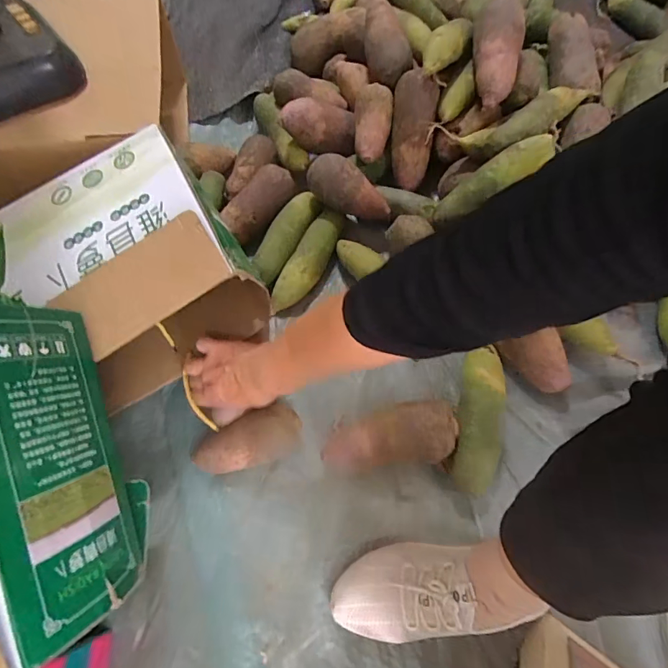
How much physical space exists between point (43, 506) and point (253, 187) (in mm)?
499

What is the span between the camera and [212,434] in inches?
21.40

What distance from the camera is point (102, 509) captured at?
1.255 ft

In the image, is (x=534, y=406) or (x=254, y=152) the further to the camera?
(x=254, y=152)

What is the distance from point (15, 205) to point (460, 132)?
0.65 m

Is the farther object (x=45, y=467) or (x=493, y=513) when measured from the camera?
(x=493, y=513)

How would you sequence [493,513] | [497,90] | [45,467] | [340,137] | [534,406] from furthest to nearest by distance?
[340,137], [497,90], [534,406], [493,513], [45,467]

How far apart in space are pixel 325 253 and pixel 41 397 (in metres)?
0.41

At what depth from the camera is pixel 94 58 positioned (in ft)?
2.37

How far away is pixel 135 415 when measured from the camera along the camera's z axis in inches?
22.97

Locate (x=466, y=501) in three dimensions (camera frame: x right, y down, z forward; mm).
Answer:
(170, 214, 541)

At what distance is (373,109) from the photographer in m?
0.68

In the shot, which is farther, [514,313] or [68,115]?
[68,115]

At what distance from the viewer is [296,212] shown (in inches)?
26.48

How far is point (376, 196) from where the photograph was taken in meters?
0.67

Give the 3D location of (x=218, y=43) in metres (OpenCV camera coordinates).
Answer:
(-0.260, -0.658, 0.954)

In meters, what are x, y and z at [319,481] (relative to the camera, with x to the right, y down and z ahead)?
(-0.019, 0.191, 0.552)

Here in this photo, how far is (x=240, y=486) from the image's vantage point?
1.795ft

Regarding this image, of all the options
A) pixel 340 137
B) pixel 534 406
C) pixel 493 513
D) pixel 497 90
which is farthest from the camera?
pixel 340 137

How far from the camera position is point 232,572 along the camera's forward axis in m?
0.50

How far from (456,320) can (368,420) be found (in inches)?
11.53

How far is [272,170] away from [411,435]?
0.46 metres

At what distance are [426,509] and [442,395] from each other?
0.15 metres
